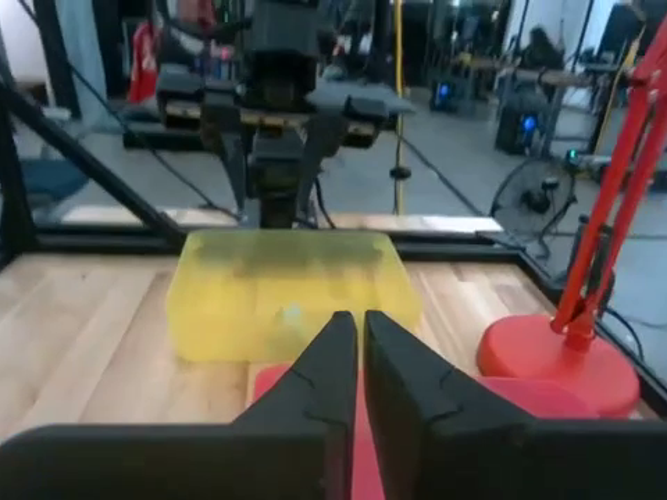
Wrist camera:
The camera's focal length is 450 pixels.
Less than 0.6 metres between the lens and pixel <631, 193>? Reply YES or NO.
YES.
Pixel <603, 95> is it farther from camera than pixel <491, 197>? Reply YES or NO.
YES.
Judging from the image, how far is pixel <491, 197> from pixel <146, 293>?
I'd say 3.40 metres.
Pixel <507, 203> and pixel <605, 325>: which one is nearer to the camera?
Pixel <605, 325> is closer to the camera.
